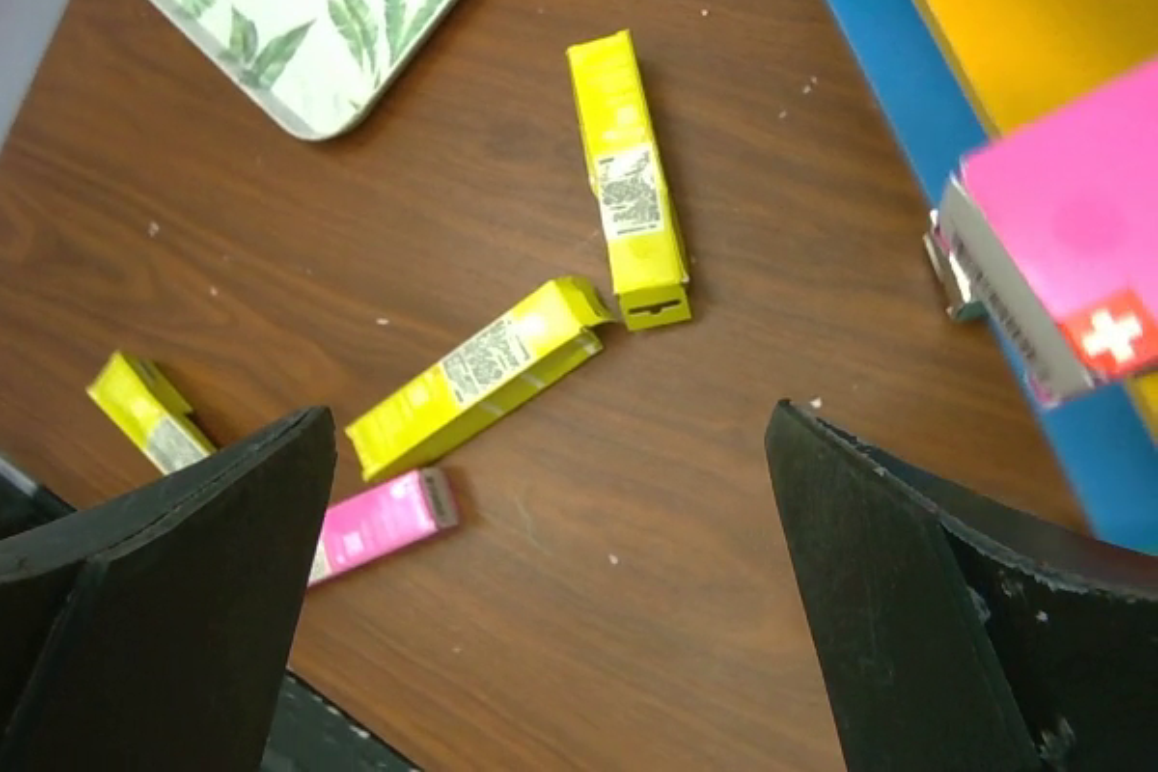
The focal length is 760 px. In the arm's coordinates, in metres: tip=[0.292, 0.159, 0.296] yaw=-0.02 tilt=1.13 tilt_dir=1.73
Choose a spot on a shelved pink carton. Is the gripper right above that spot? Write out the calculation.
Shelved pink carton: pixel (1048, 213)
Where the gripper would land: (743, 464)
Error right in the image ≈ 0.085 m
Error up in the image ≈ 0.023 m
Image right, in the arm's axes = (cos(yaw), sin(yaw)) = (cos(-0.02), sin(-0.02)) = (1.000, -0.020)
Image up, in the arm's axes = (-sin(yaw), cos(yaw)) = (0.020, 1.000)
Move = error right × image right + error up × image up = 0.085 × (1.000, -0.020) + 0.023 × (0.020, 1.000) = (0.085, 0.021) m
Goal = tip + move = (0.292, 0.159) + (0.085, 0.021) = (0.377, 0.180) m
Distance to move = √(0.085² + 0.021²) = 0.088 m
Lined up (within 0.02 m)? 0.088 ≥ 0.02, so no
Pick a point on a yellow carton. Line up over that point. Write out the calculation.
Yellow carton: pixel (620, 143)
Where the gripper would land: (743, 464)
Error right in the image ≈ -0.055 m
Error up in the image ≈ 0.179 m
Image right, in the arm's axes = (cos(yaw), sin(yaw)) = (cos(-0.02), sin(-0.02)) = (1.000, -0.020)
Image up, in the arm's axes = (-sin(yaw), cos(yaw)) = (0.020, 1.000)
Move = error right × image right + error up × image up = -0.055 × (1.000, -0.020) + 0.179 × (0.020, 1.000) = (-0.051, 0.180) m
Goal = tip + move = (0.292, 0.159) + (-0.051, 0.180) = (0.241, 0.339) m
Distance to move = √((-0.051)² + 0.180²) = 0.187 m
Lined up before moving (within 0.02 m)? 0.187 ≥ 0.02, so no
